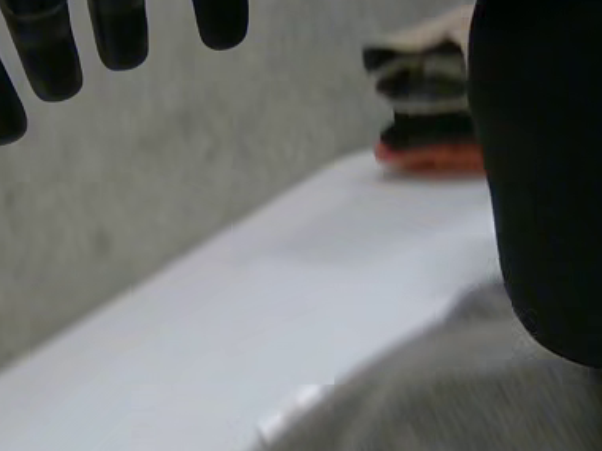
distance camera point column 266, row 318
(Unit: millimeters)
520 millimeters
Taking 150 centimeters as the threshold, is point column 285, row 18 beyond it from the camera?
no
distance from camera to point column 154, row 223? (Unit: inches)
31.7 inches
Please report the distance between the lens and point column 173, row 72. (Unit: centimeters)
83.3 centimeters
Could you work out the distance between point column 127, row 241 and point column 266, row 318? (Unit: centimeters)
32.6 centimeters
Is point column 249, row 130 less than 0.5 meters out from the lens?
no
